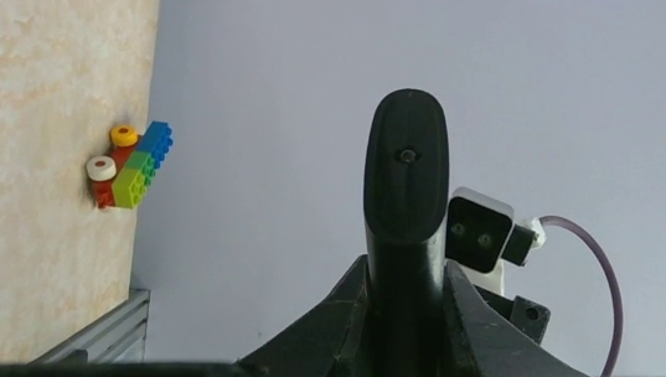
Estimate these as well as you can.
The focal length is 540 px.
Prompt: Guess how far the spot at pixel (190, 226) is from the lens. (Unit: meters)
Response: 0.845

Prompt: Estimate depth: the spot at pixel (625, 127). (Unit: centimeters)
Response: 81.1

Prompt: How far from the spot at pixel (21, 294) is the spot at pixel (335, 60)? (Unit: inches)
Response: 20.0

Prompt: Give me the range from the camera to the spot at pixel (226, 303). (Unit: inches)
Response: 33.5

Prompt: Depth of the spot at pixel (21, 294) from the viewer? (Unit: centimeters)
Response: 51.4

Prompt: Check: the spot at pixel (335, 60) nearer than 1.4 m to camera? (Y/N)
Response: Y

